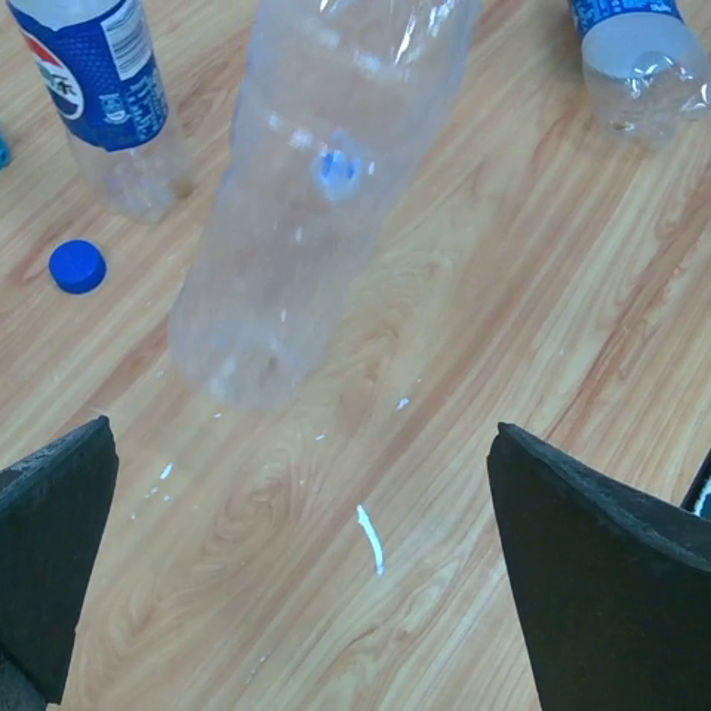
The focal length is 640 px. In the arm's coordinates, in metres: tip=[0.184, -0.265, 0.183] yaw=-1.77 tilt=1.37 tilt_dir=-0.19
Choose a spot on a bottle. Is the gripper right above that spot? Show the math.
Bottle: pixel (86, 36)
Where the gripper would land: (323, 565)
Offset right in the image ≈ -0.096 m
Offset up in the image ≈ 0.195 m
Image right, in the arm's axes = (cos(yaw), sin(yaw)) = (cos(-1.77), sin(-1.77)) = (-0.198, -0.980)
Image up, in the arm's axes = (-sin(yaw), cos(yaw)) = (0.980, -0.198)
Move = offset right · image right + offset up · image up = -0.096 · (-0.198, -0.980) + 0.195 · (0.980, -0.198) = (0.210, 0.055) m
Target = tip + move = (0.184, -0.265) + (0.210, 0.055) = (0.394, -0.210) m
Distance to move = √(0.210² + 0.055²) = 0.217 m
Lined up (within 0.02 m)? 0.217 ≥ 0.02, so no
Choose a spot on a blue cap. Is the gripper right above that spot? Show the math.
Blue cap: pixel (77, 262)
Where the gripper would land: (323, 565)
Offset right in the image ≈ -0.138 m
Offset up in the image ≈ 0.161 m
Image right, in the arm's axes = (cos(yaw), sin(yaw)) = (cos(-1.77), sin(-1.77)) = (-0.198, -0.980)
Image up, in the arm's axes = (-sin(yaw), cos(yaw)) = (0.980, -0.198)
Move = offset right · image right + offset up · image up = -0.138 · (-0.198, -0.980) + 0.161 · (0.980, -0.198) = (0.185, 0.103) m
Target = tip + move = (0.184, -0.265) + (0.185, 0.103) = (0.369, -0.162) m
Distance to move = √(0.185² + 0.103²) = 0.212 m
Lined up (within 0.02 m)? 0.212 ≥ 0.02, so no
